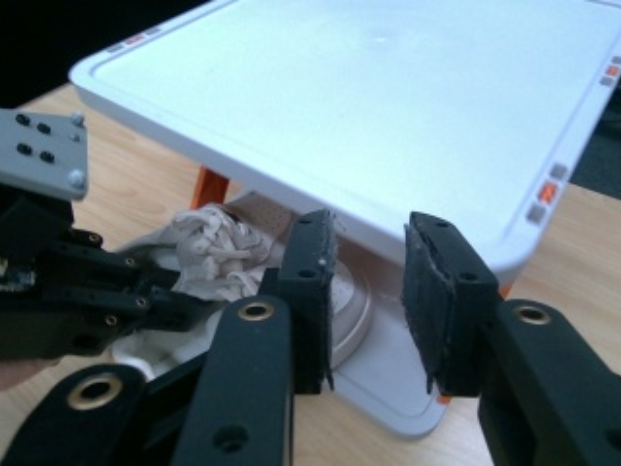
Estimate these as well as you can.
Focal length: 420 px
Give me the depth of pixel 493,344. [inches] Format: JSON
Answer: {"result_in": 2.7}
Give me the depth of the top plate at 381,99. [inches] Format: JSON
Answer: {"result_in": 7.8}
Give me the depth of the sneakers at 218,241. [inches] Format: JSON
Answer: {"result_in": 10.0}
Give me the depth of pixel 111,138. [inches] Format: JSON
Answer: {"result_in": 18.8}
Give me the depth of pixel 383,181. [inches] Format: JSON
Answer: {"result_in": 6.3}
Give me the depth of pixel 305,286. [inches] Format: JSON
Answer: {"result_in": 2.9}
